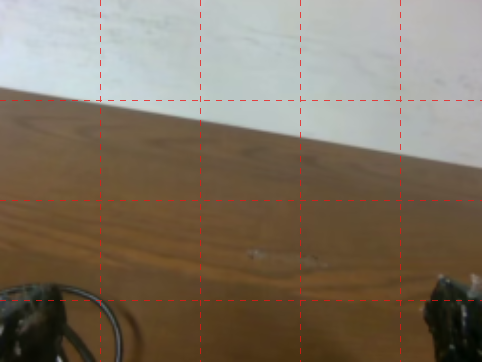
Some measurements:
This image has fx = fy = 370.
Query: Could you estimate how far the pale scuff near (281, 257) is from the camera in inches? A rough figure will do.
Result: 14 inches or so.
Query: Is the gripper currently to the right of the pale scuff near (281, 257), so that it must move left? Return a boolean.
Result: false
